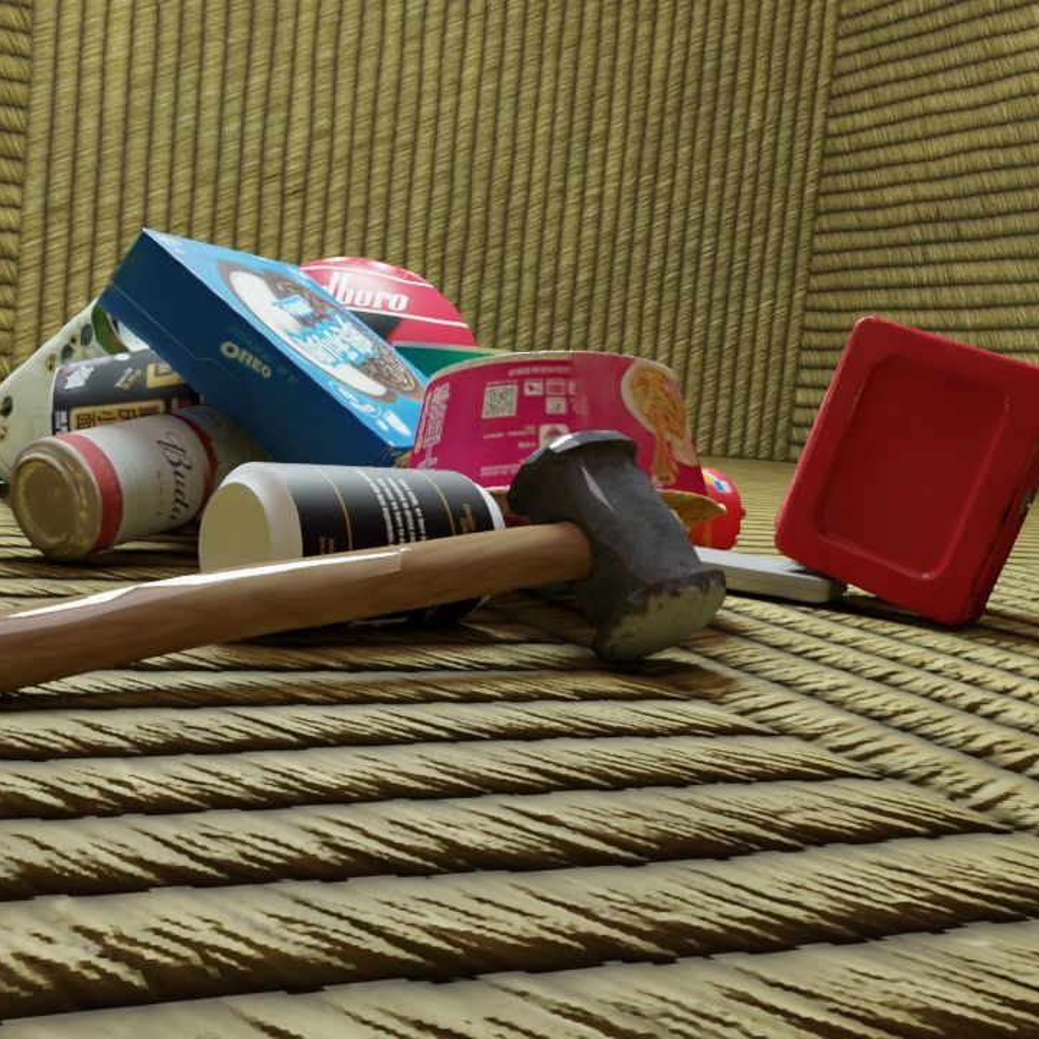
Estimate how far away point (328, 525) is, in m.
0.551
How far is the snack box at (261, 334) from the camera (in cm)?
84.3
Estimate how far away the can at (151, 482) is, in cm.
76.0
